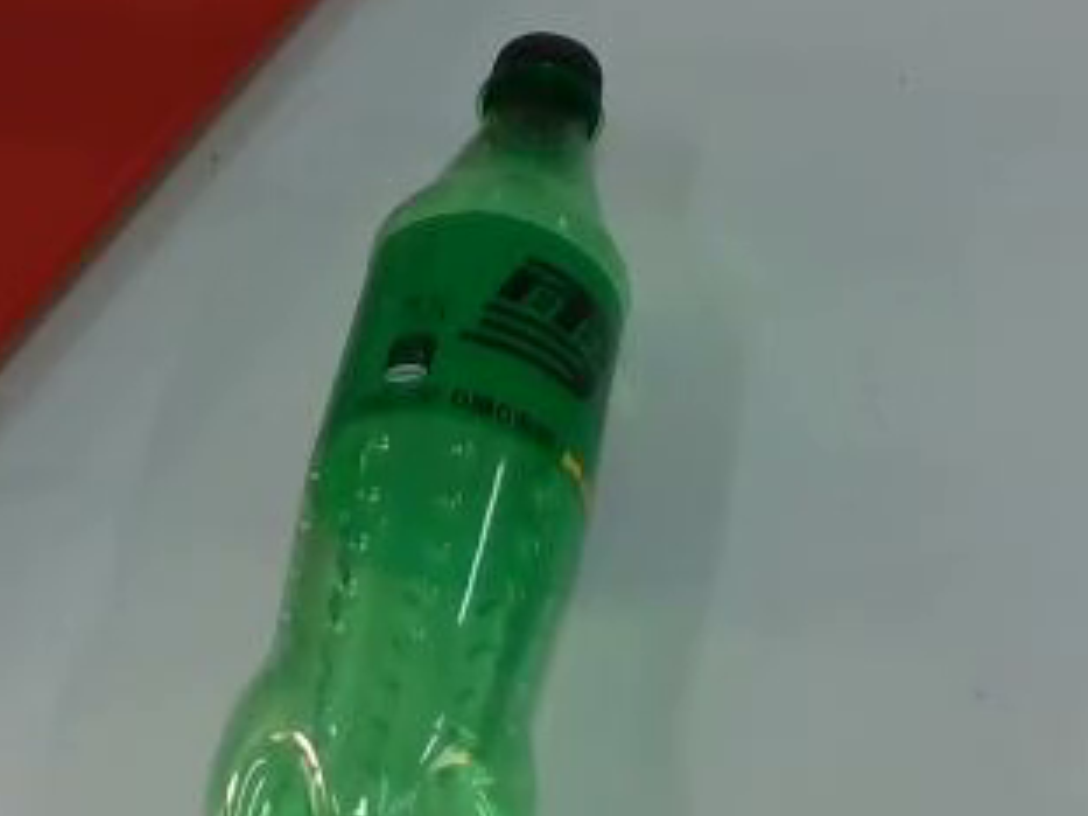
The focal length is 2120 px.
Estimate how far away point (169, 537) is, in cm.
49.5
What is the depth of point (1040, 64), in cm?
58.6
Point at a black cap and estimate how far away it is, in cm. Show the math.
Pixel: (550, 75)
Edge pixels: (493, 68), (600, 90)
Size in the image = sqrt((600 - 493)**2 + (90 - 68)**2) = 109 px
Actual size ~ 2.7 cm
Distance from the camera = focal length * actual size / size in the image = 2120 * 2.7 / 109 = 52.5 cm
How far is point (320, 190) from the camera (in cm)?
56.8
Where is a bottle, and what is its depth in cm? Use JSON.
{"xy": [372, 779], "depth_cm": 40.0}
